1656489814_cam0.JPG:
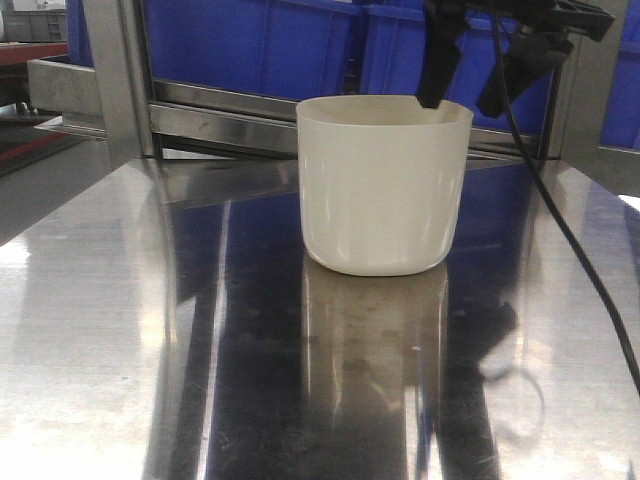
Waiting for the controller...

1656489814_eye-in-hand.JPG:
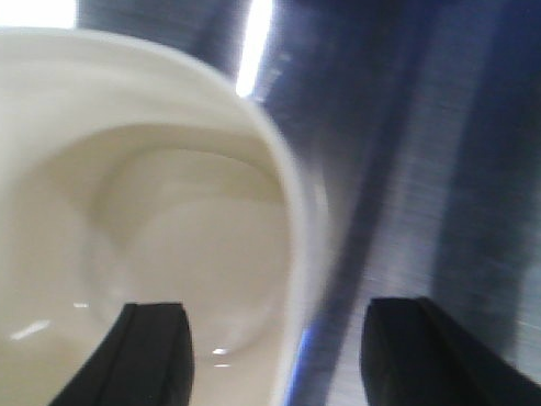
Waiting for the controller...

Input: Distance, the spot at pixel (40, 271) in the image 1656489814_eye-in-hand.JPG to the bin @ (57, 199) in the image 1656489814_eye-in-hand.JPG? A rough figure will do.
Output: 0.03 meters
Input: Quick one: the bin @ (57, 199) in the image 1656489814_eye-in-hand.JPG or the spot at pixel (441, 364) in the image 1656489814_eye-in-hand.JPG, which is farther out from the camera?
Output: the bin @ (57, 199) in the image 1656489814_eye-in-hand.JPG
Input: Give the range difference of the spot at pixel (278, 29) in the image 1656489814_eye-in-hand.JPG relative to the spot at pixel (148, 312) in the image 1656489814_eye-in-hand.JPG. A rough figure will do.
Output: 0.14 meters
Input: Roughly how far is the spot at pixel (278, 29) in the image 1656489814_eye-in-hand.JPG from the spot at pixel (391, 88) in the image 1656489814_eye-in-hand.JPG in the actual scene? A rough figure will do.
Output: 0.06 meters
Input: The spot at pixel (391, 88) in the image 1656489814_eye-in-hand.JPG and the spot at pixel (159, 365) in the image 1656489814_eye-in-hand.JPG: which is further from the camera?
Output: the spot at pixel (391, 88) in the image 1656489814_eye-in-hand.JPG
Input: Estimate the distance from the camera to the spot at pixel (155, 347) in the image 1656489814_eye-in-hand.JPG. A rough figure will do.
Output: 0.09 meters
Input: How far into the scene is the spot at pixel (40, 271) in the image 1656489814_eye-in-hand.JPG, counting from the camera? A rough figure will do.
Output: 0.22 meters
